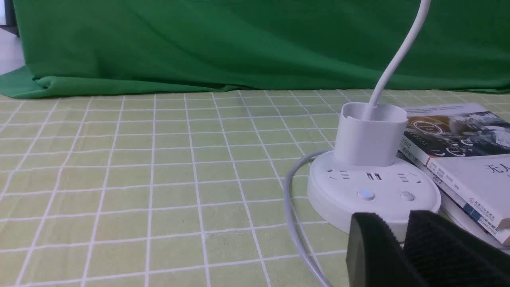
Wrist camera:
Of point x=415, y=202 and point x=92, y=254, point x=415, y=202 is higher.
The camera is 24.3 centimetres above the table.
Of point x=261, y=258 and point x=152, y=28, point x=261, y=258 is lower.
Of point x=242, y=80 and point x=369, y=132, point x=369, y=132 is higher.
